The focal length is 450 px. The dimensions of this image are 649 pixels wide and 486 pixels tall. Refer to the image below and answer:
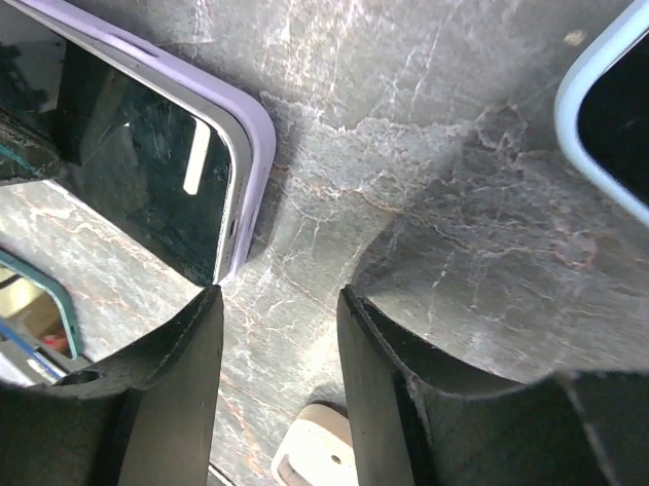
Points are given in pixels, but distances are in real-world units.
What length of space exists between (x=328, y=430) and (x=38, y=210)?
0.596ft

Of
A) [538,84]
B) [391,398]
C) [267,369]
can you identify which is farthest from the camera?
[267,369]

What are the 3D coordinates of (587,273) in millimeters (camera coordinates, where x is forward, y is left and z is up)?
(117, -65, -8)

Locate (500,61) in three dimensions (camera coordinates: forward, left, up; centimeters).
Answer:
(10.0, -3.8, 4.0)

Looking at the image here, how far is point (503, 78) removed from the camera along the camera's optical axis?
0.101 meters

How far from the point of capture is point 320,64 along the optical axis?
0.117 metres

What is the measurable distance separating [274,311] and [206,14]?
0.355 feet

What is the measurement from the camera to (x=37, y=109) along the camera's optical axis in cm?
15.7

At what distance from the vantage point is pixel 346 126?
12.3 centimetres

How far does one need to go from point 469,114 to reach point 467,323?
64mm

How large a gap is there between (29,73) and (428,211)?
145 millimetres

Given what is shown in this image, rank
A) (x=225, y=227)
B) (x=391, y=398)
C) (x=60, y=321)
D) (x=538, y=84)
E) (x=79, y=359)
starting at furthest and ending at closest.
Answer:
1. (x=79, y=359)
2. (x=60, y=321)
3. (x=225, y=227)
4. (x=538, y=84)
5. (x=391, y=398)

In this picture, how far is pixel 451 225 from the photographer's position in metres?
0.125

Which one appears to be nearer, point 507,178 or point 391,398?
point 391,398

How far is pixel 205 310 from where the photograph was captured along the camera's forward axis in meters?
0.114

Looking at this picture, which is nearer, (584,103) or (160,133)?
(584,103)

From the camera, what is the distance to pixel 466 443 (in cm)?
4.9

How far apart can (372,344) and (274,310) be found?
0.290ft

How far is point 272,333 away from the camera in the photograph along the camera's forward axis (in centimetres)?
18.6

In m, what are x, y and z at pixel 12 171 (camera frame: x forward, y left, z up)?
(0.149, 0.111, 0.026)

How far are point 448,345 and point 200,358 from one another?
3.40 inches

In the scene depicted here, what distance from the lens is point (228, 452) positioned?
0.268m

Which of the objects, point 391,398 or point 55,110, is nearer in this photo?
point 391,398
